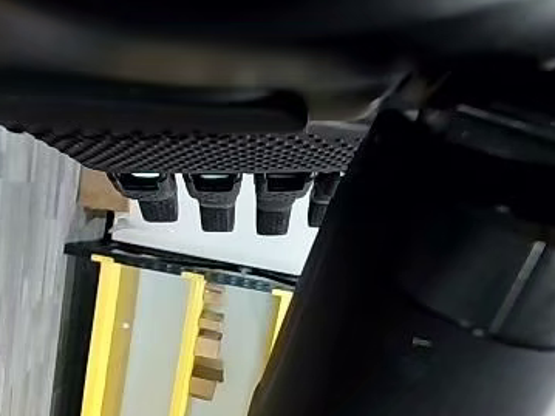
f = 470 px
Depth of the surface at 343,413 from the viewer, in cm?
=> Approx. 6.0 cm
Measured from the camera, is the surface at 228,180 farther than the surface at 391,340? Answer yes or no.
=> Yes
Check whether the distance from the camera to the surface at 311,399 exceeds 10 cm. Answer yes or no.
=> No
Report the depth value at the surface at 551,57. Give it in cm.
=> Approx. 5.0 cm
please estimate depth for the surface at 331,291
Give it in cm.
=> Approx. 6.0 cm
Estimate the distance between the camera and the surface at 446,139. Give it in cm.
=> Approx. 5.3 cm
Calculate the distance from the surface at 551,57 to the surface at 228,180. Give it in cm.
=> Approx. 9.3 cm
